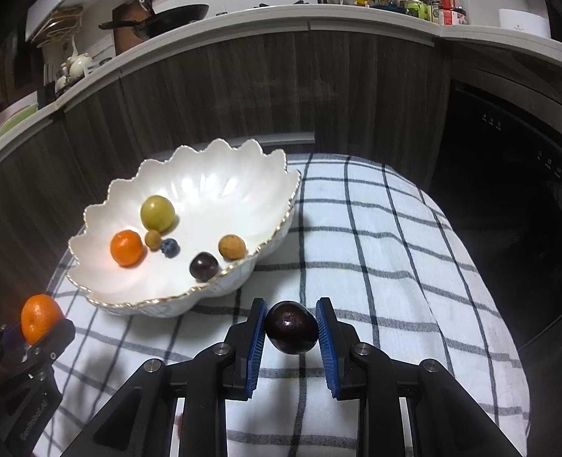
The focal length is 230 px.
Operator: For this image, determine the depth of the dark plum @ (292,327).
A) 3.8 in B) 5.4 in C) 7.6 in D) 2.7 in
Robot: A)
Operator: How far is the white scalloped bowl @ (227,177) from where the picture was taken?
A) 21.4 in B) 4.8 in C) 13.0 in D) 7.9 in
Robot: C)
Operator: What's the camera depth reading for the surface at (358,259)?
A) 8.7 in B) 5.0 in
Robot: A)
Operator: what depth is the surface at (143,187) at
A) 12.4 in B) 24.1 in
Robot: A)
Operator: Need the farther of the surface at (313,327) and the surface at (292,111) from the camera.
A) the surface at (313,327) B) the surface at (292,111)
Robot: B)
